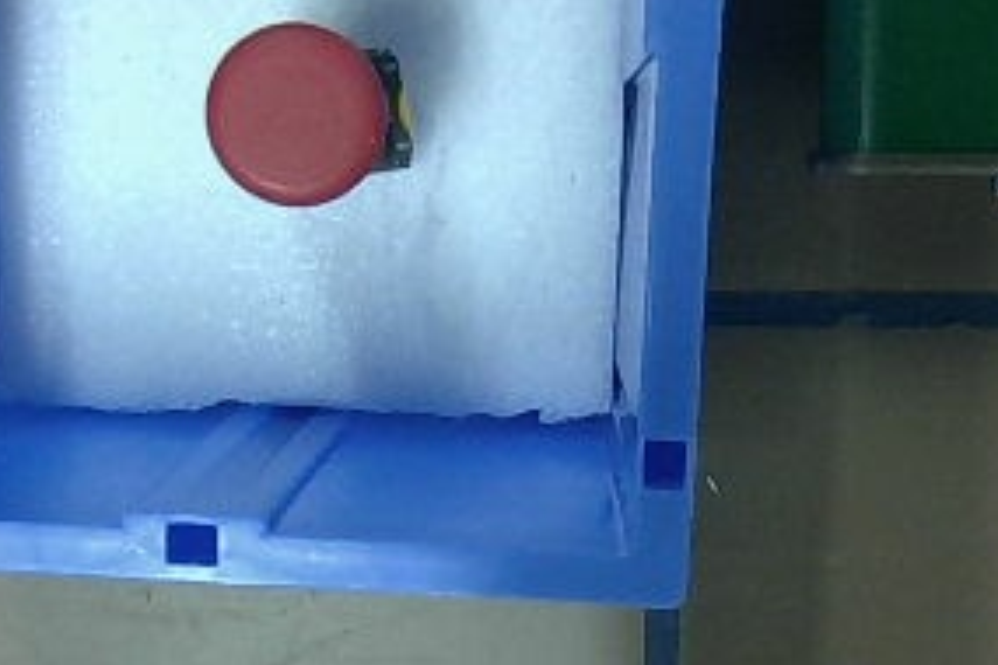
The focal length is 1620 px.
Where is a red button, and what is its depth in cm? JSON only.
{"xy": [299, 110], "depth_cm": 33.7}
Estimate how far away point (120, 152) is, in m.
0.417
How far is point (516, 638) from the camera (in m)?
0.475
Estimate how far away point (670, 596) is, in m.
0.324
